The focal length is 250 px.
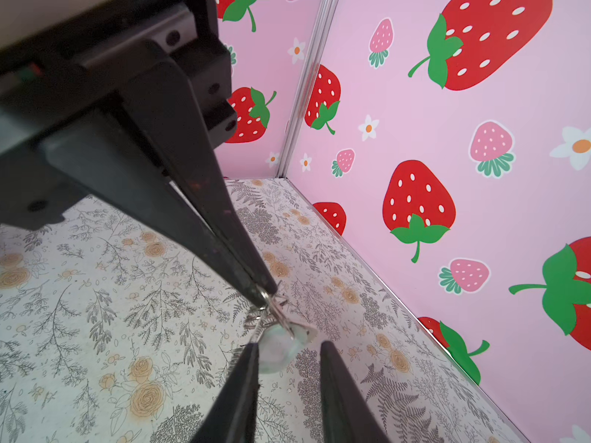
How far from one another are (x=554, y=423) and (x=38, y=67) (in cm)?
73.4

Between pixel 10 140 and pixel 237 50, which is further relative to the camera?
pixel 237 50

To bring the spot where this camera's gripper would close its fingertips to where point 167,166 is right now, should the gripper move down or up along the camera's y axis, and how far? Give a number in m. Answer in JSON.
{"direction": "up", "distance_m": 0.064}

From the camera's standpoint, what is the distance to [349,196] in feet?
2.453

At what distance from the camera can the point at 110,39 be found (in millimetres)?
77

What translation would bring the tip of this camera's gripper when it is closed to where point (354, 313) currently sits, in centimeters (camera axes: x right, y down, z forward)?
(12.8, 13.7, 44.6)

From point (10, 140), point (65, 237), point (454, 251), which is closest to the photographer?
point (10, 140)

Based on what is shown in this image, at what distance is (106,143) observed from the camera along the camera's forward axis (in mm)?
68

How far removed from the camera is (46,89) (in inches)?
2.55

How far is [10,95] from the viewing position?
2.46 inches

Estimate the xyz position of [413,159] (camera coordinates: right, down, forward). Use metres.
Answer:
(0.275, -0.137, 0.587)

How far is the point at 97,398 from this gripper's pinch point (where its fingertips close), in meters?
0.363

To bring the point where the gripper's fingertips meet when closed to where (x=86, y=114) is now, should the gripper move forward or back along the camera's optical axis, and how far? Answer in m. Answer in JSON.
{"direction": "back", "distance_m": 0.028}

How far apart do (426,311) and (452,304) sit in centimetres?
6.5

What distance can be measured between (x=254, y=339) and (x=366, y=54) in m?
0.690

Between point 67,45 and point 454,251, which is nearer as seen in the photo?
point 67,45

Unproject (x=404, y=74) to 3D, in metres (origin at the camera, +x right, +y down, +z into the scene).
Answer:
(0.254, -0.322, 0.579)

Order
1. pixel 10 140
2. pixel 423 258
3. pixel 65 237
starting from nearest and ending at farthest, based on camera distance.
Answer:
pixel 10 140
pixel 65 237
pixel 423 258

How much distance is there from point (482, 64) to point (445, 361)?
0.549 metres

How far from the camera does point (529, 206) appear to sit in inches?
17.25

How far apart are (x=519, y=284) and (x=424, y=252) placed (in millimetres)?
170

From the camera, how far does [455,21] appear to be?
48.9 cm

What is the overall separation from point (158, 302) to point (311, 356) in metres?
0.281

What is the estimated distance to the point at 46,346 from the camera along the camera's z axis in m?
0.331

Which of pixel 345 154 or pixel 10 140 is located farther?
pixel 345 154

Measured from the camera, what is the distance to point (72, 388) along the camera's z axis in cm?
30.9

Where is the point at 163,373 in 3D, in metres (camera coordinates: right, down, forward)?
(-0.188, 0.201, 0.351)
